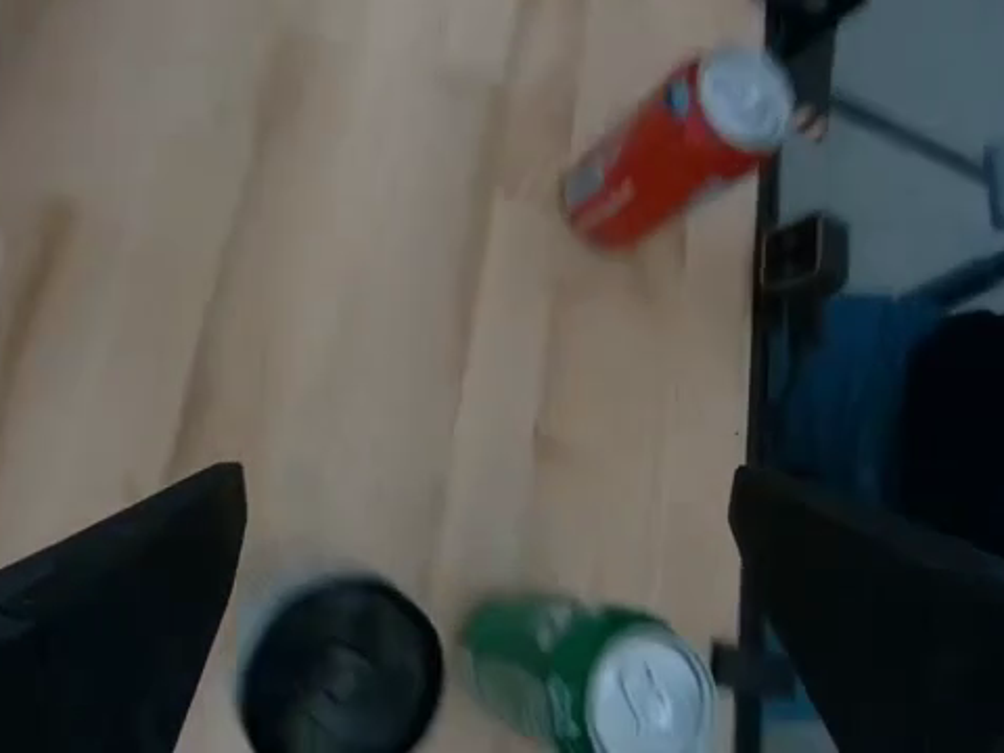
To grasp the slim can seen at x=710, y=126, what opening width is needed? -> 5.6 centimeters or so.
